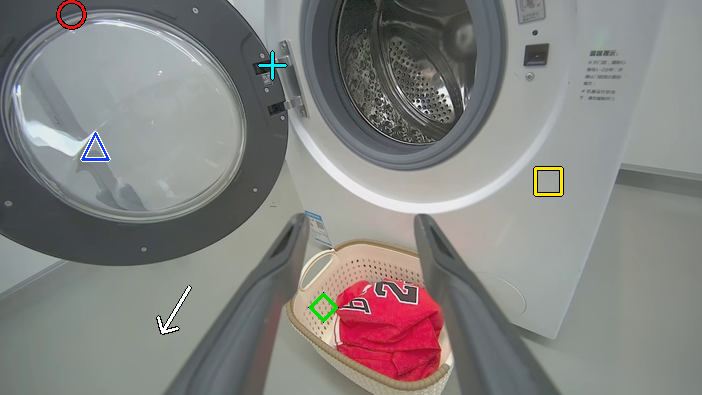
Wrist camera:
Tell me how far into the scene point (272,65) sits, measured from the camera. Approximately 46.2 cm.
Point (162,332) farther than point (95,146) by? Approximately 31.0 cm.
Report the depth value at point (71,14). Approximately 29.3 cm.
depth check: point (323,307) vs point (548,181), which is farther Point (323,307).
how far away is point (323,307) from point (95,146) Approximately 43.6 cm.
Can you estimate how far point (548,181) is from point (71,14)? Approximately 58.6 cm.
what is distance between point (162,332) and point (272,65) Approximately 66.8 cm.
